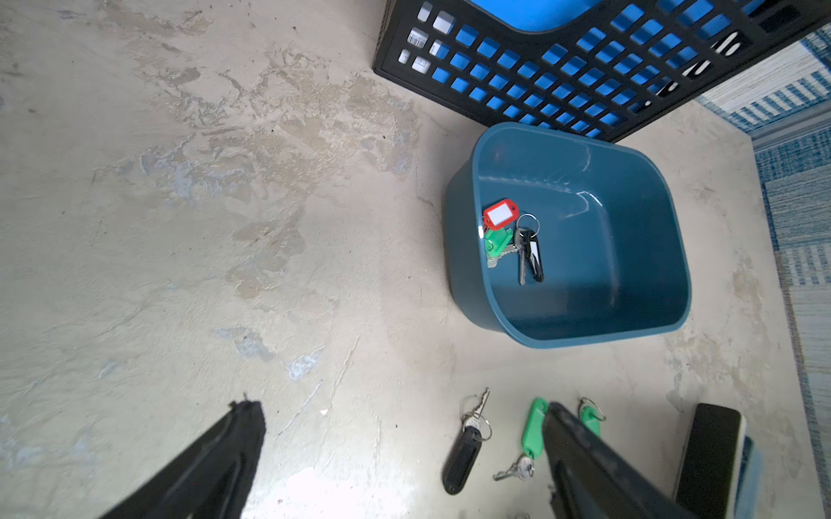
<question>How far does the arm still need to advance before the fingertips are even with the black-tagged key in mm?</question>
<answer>That'd be 75mm.</answer>
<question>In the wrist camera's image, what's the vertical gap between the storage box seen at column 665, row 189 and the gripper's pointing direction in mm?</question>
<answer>8mm up in the wrist view.</answer>
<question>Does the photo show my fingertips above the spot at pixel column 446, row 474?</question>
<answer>Yes.</answer>
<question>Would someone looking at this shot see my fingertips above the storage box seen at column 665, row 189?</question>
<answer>No.</answer>
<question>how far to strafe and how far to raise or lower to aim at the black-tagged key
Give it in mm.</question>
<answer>48mm right and 152mm down to line up with the black-tagged key.</answer>
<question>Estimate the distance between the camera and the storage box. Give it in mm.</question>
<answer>It's about 294mm away.</answer>
